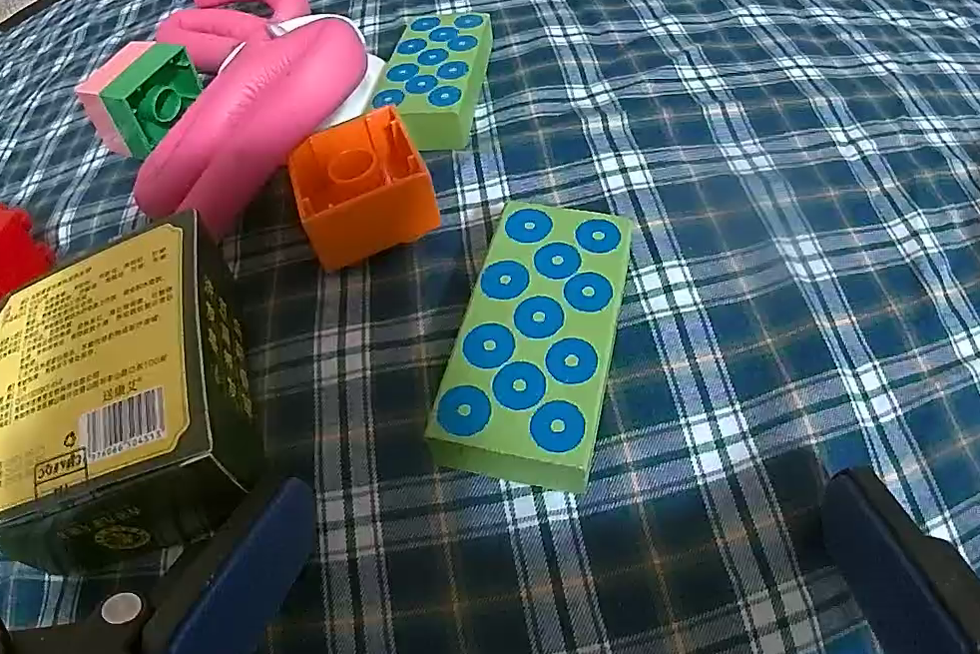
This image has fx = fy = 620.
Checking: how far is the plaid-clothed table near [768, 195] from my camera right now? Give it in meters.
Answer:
0.163
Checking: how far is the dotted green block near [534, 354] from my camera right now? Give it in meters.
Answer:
0.118
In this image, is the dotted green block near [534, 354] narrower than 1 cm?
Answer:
No.
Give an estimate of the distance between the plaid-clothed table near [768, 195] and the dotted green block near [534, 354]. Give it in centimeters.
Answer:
8.6
